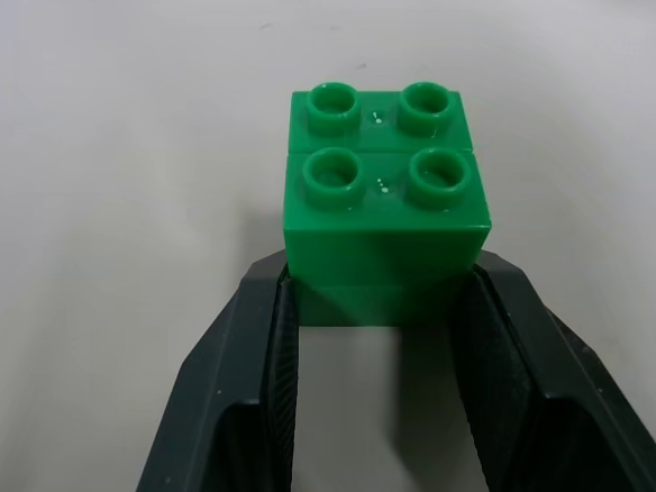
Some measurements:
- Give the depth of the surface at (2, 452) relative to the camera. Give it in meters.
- ~0.084 meters.
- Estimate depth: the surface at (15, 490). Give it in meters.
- ~0.080 meters.
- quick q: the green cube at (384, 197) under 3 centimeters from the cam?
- No.
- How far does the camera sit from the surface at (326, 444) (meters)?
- ~0.081 meters.
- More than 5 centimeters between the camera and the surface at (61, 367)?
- Yes.
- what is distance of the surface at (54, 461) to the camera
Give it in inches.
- ~3.3 inches.
